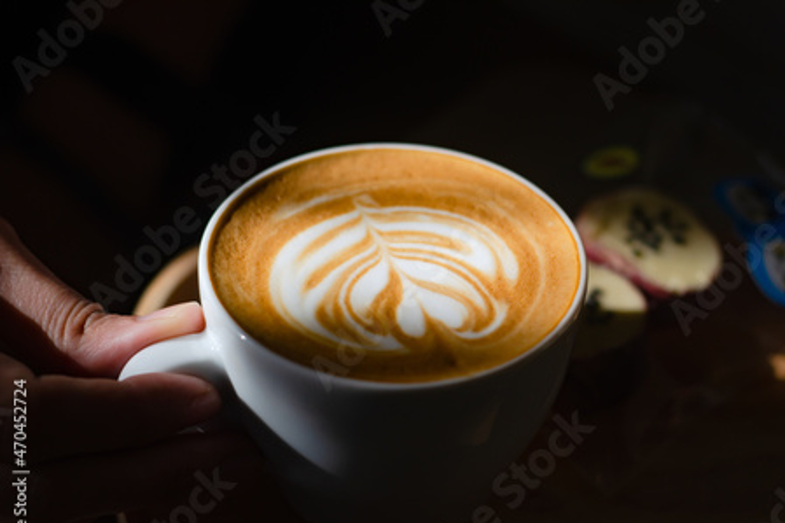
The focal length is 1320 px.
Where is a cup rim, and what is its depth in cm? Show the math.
Position in the image: (362, 380)
Endpoints: (201, 251), (583, 289)
Apparent size = sqrt((583 - 201)^2 + (289 - 251)^2) = 384 px
Actual size ≈ 10.0 cm
Distance from the camera = focal length * actual size / apparent size = 1320 * 10.0 / 384 = 34.4 cm
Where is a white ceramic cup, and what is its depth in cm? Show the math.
Position in the image: (373, 424)
Endpoints: (128, 364), (523, 445)
Apparent size = sqrt((523 - 128)^2 + (445 - 364)^2) = 403 px
Actual size ≈ 10.4 cm
Distance from the camera = focal length * actual size / apparent size = 1320 * 10.4 / 403 = 34.1 cm
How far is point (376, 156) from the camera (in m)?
0.394
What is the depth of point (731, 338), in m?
0.470
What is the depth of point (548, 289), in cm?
35.5
